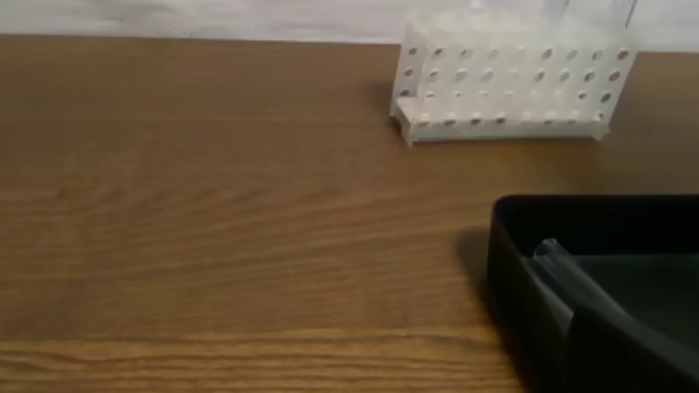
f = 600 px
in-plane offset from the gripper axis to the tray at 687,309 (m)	0.23 right, then 0.18 down
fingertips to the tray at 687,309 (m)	0.35
